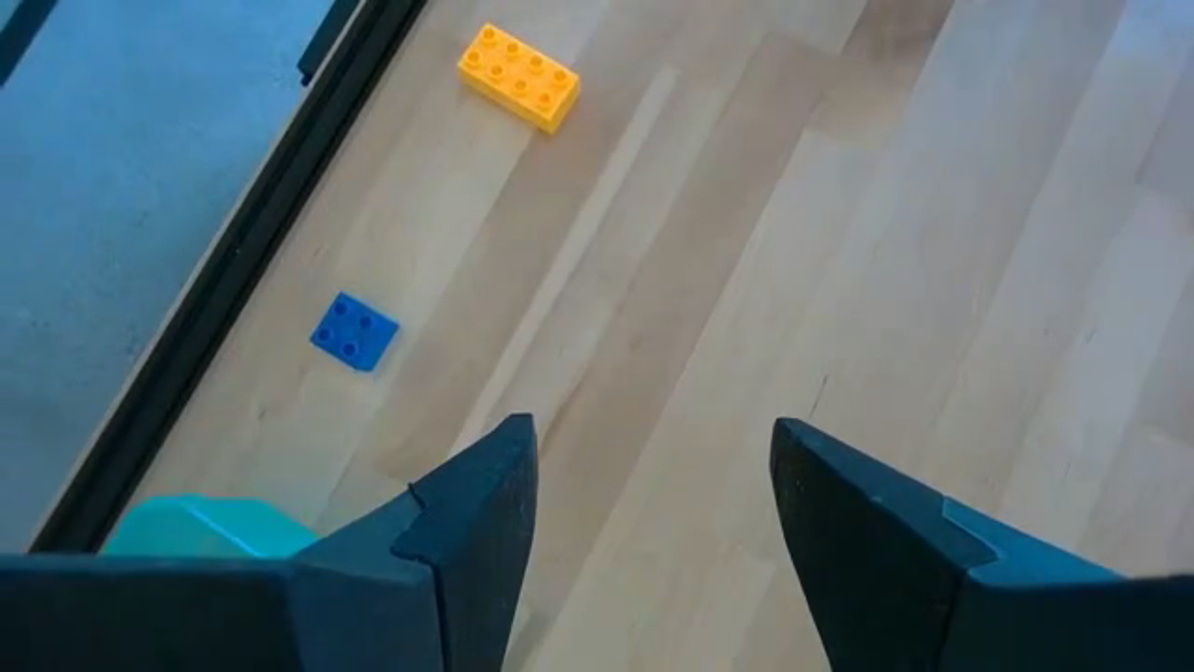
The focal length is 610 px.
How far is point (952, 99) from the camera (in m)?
0.362
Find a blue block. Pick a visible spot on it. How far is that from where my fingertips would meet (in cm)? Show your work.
Where the fingertips would meet: pixel (658, 448), depth ≈ 11.0 cm
Blue block: pixel (355, 333), depth ≈ 32.8 cm
Ahead = object depth - fingertip depth = 32.8 - 11.0 = 21.8 cm
Right of the fingertips ≈ -14.4 cm
Down from the fingertips ≈ -2.4 cm
Distance = √(ahead² + right² + down²) = √(21.8² + (-14.4)² + (-2.4)²) = 26.2 cm
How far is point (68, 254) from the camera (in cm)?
121.5
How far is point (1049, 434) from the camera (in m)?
0.334
